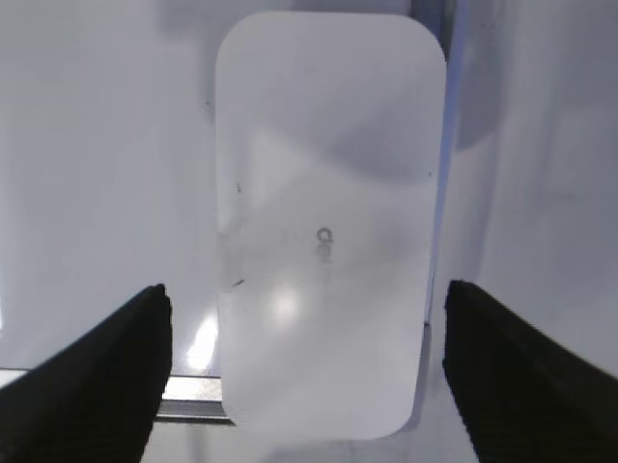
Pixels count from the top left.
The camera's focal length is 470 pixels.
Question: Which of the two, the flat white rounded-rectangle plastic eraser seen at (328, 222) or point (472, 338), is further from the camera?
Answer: the flat white rounded-rectangle plastic eraser seen at (328, 222)

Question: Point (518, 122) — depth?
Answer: 166 mm

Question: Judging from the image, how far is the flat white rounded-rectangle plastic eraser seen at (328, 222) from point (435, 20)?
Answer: 72 mm

